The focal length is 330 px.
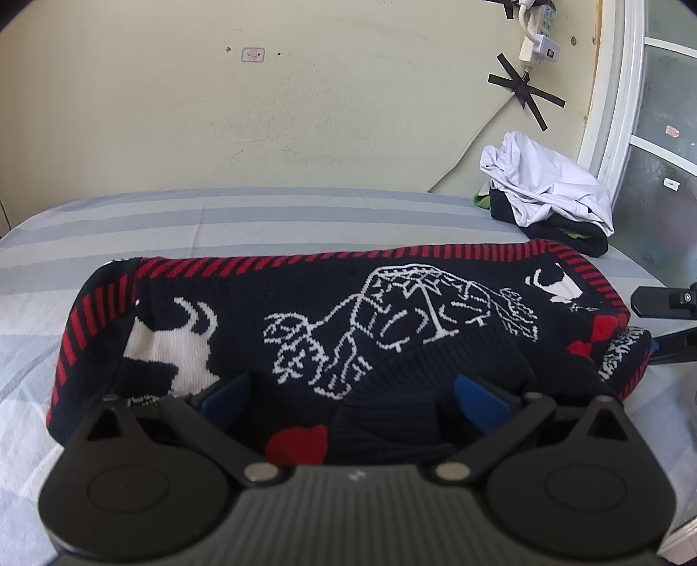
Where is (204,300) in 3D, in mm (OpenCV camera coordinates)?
(-83, 3, 166)

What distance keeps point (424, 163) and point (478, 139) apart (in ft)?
0.447

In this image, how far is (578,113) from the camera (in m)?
0.590

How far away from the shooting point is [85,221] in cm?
32.8

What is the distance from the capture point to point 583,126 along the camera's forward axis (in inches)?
24.24

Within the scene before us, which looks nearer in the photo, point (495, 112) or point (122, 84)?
point (122, 84)

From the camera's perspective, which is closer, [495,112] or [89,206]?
[89,206]

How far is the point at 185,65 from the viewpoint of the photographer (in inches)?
14.44

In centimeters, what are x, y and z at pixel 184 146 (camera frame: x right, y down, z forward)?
(-28.6, -25.0, 44.6)

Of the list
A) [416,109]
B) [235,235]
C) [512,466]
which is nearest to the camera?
[512,466]

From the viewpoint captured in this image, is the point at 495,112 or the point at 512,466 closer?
the point at 512,466

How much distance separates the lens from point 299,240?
13.09 inches

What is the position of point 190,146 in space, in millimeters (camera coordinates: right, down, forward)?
(-276, -248, 451)

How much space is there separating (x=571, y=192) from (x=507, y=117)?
0.761 ft

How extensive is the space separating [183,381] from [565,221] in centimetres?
57.2

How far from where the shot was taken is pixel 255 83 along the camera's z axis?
1.386 ft

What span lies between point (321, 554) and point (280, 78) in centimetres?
56.5

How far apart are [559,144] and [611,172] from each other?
0.595ft

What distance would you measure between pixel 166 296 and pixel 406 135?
527mm

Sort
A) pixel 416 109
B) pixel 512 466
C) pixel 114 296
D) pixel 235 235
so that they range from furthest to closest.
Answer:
pixel 416 109 > pixel 235 235 > pixel 114 296 > pixel 512 466

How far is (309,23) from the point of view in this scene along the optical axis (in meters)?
0.380

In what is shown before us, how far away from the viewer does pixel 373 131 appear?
1.727 feet

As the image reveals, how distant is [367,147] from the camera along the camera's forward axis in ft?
1.778
